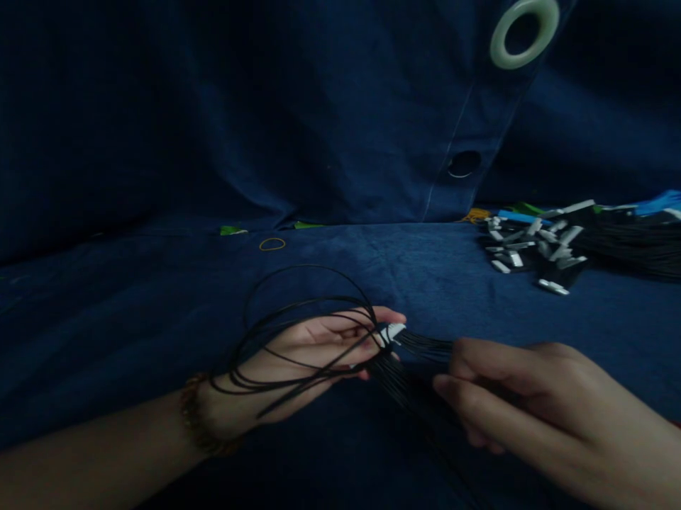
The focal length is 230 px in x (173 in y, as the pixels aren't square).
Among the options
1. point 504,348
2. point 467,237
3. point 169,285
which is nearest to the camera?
point 504,348

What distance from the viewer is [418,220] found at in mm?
417

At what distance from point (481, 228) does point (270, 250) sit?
387 mm

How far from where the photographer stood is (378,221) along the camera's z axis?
1.382 ft

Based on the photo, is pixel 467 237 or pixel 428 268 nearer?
pixel 428 268

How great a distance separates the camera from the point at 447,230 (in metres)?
0.412

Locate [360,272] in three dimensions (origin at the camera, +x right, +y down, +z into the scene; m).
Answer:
(0.028, 0.034, 0.316)

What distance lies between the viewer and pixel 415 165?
0.360 metres

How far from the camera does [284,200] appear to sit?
0.404 metres

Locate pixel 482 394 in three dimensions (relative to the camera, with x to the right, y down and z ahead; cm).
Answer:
(6.9, 9.0, 10.7)

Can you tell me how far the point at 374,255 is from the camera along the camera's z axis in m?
0.352

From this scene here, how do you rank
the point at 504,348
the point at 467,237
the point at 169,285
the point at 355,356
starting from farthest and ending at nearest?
the point at 467,237 > the point at 169,285 > the point at 355,356 > the point at 504,348

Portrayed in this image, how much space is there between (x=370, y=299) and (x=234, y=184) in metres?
0.348

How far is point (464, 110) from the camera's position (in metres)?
0.314

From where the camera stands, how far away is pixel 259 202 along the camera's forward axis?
1.365 feet

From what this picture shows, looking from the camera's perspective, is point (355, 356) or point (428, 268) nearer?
point (355, 356)

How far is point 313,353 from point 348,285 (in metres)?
0.158

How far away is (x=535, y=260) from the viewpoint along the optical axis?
308 mm

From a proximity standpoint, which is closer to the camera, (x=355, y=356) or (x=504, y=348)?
(x=504, y=348)

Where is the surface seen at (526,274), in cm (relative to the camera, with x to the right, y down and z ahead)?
(24.7, 3.4, 29.5)

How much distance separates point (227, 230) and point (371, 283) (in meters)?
0.310

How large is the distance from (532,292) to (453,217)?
213 mm

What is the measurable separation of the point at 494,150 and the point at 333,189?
0.845 ft
